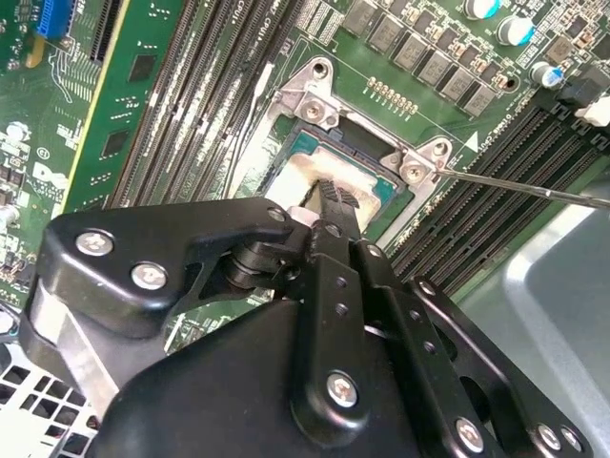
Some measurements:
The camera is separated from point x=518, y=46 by 5.1 inches.
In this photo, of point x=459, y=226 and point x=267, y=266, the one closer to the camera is point x=267, y=266.
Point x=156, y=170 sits 6.2 inches from the camera.
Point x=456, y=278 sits 7.1 inches from the camera.
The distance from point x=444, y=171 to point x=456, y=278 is 2.4 inches.
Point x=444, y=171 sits 5.7 inches from the camera.
